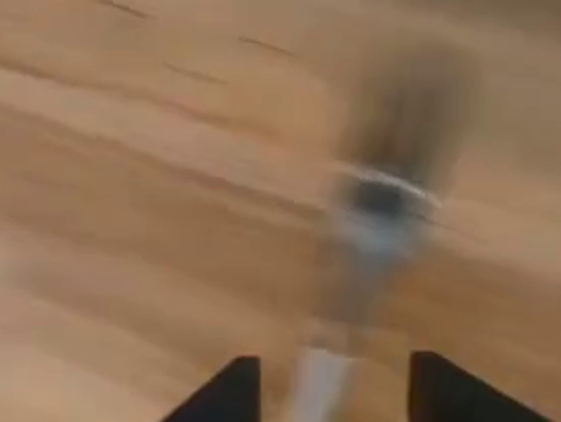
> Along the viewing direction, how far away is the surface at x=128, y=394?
Depth: 17.6cm.
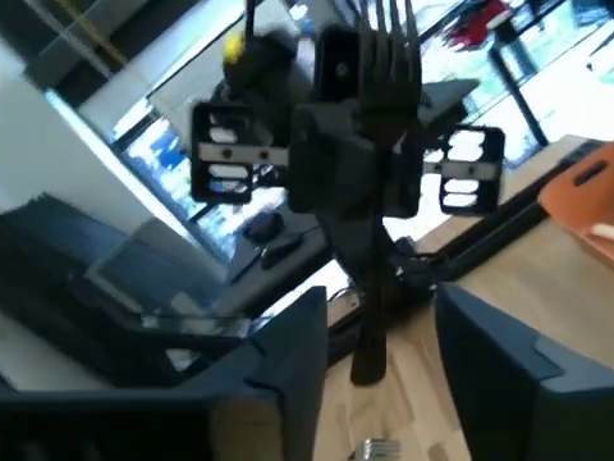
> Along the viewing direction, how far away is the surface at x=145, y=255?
Depth: 219.0cm.
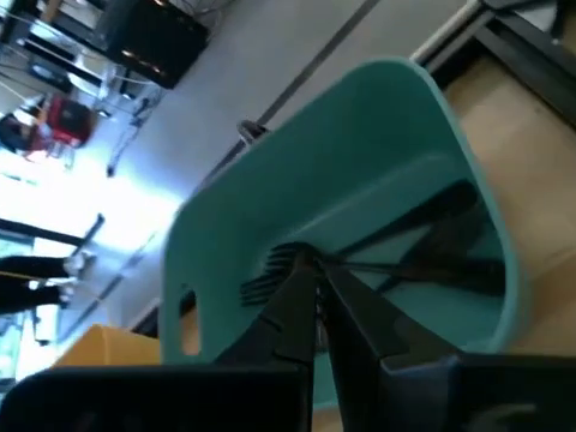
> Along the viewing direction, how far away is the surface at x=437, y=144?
Depth: 21.8cm.
